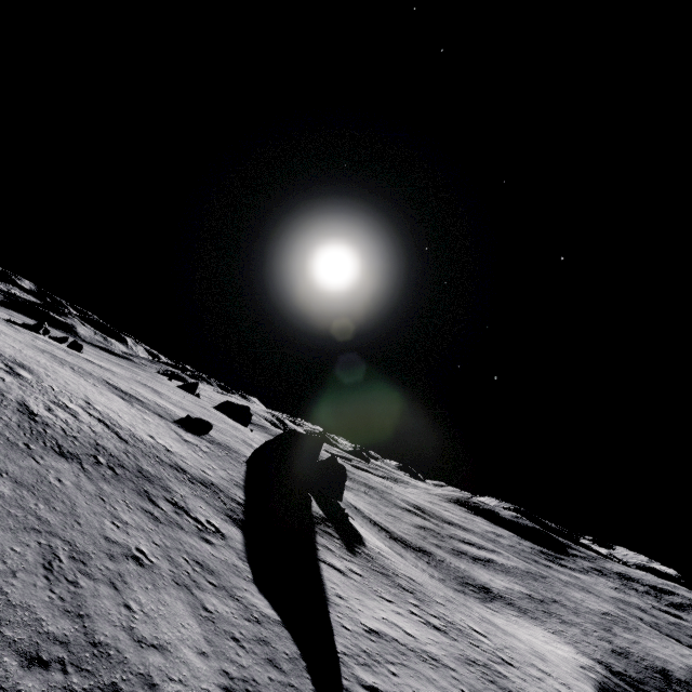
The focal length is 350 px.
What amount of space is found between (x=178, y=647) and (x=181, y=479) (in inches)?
487

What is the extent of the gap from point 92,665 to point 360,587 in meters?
16.5

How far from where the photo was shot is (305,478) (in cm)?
3831

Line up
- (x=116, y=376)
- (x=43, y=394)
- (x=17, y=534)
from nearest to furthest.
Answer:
1. (x=17, y=534)
2. (x=43, y=394)
3. (x=116, y=376)

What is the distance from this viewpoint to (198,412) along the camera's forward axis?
188 ft

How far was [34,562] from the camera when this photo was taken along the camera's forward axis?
8844 millimetres

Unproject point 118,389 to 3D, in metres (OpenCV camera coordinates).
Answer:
(-23.27, 4.48, 35.38)

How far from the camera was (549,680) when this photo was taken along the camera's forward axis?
21922mm

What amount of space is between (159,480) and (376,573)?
16632 millimetres

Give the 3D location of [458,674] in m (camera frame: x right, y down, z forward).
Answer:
(5.33, 15.49, 16.33)

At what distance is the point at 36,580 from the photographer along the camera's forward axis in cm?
845

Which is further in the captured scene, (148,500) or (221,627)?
(148,500)

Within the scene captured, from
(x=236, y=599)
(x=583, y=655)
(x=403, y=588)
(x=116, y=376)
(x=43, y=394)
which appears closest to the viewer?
(x=236, y=599)

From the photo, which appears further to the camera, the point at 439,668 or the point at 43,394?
the point at 43,394

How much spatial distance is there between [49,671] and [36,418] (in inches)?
498

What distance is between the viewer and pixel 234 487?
84.9 feet

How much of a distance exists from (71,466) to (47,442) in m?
1.67

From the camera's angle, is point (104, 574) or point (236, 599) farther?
point (236, 599)

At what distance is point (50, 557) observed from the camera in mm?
9328

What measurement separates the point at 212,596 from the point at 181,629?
2392mm

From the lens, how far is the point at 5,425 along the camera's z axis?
45.2 feet

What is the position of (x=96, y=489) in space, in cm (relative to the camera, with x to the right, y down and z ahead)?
(-997, 573, 1384)

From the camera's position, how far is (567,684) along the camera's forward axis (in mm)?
23109
